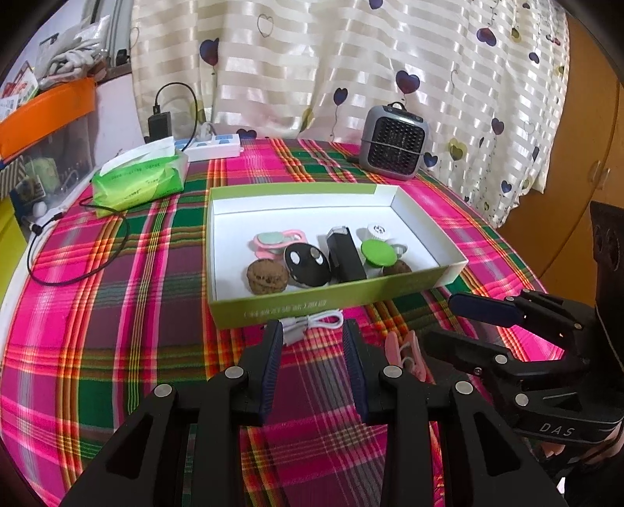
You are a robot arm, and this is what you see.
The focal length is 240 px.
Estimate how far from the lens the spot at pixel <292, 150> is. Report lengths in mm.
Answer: I'd estimate 450 mm.
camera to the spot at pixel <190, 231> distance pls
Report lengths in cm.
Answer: Somewhere near 23.1 cm.
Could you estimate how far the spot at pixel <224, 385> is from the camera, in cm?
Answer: Depth: 6.9 cm.
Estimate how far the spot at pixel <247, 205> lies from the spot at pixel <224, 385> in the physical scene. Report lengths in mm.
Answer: About 220 mm apart.
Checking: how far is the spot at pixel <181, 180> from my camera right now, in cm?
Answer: Looks like 26.5 cm.
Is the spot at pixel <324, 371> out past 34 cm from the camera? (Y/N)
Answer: N
